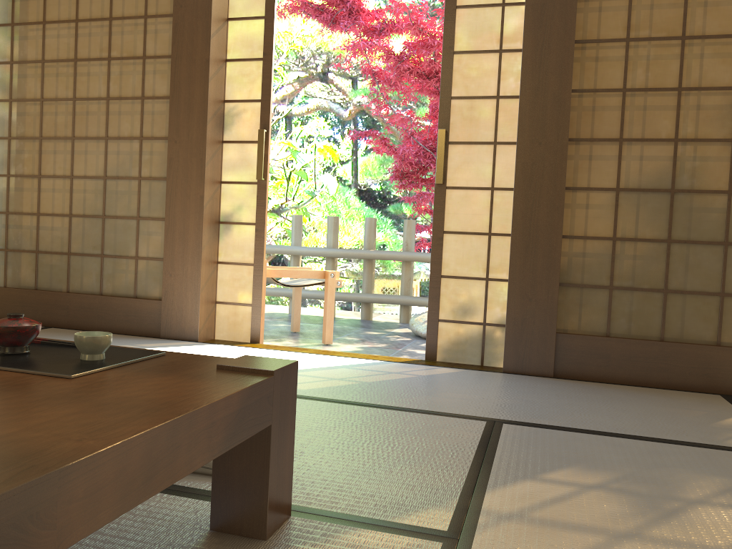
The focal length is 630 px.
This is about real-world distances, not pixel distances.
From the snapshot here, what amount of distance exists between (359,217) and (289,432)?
8568 millimetres

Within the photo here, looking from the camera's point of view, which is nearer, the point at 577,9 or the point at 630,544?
the point at 630,544

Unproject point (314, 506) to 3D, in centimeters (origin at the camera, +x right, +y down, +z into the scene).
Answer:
(-12, 54, 147)

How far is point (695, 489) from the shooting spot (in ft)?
5.63

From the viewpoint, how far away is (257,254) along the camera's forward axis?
12.7 feet

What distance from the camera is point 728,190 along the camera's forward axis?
3076mm

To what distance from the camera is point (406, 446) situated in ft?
6.44

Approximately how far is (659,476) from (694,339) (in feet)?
5.16

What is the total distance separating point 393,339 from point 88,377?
4.01 meters

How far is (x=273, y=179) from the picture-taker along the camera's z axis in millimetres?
9749

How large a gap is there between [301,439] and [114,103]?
2.94 meters

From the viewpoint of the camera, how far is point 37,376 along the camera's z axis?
1.16m

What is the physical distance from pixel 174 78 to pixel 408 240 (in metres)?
3.03

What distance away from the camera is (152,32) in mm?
3927

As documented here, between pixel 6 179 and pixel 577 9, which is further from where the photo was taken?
pixel 6 179

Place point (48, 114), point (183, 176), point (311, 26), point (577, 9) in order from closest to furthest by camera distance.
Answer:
1. point (577, 9)
2. point (183, 176)
3. point (48, 114)
4. point (311, 26)

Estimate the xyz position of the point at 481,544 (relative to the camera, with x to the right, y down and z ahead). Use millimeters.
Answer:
(241, 564, 1324)

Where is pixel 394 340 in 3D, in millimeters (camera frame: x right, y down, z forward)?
(229, 524, 5023)

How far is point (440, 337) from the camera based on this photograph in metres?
3.60

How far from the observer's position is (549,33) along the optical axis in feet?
10.5

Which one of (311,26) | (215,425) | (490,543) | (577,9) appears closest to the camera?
(215,425)

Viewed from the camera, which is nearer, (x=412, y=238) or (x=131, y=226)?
(x=131, y=226)

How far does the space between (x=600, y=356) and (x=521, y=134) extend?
3.93 feet
